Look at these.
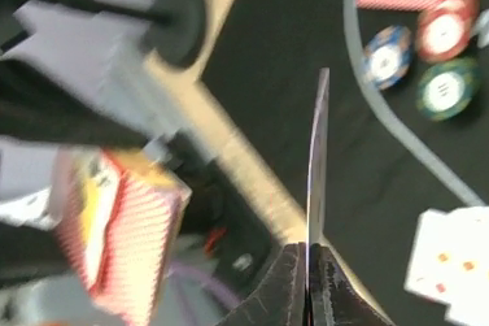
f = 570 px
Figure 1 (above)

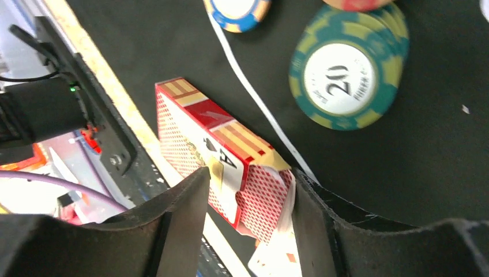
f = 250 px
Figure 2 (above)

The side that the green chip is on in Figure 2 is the right.
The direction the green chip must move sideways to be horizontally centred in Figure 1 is left.
